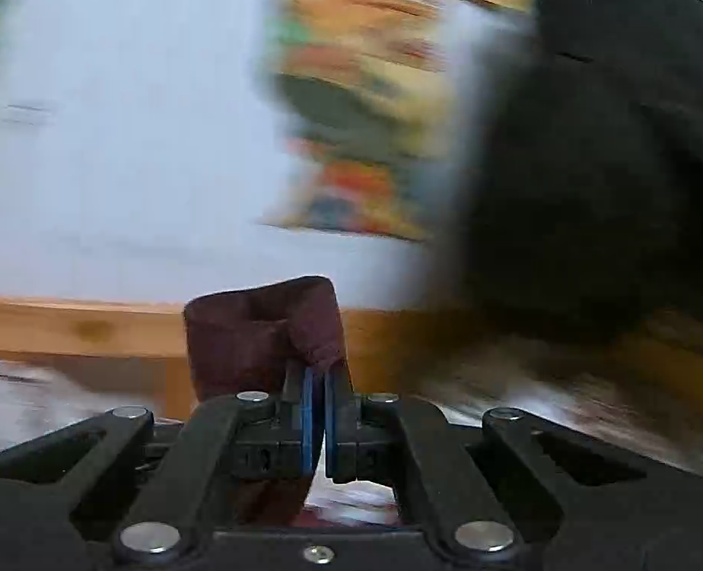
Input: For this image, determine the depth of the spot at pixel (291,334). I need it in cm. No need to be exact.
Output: 16 centimetres
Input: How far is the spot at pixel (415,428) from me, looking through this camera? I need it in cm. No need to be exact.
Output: 10 centimetres
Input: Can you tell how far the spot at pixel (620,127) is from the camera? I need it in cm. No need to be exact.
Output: 52 centimetres
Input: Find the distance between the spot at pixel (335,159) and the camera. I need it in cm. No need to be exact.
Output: 74 centimetres
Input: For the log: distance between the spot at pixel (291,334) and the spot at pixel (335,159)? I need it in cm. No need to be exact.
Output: 61 centimetres
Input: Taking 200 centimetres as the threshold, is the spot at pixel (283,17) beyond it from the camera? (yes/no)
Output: No
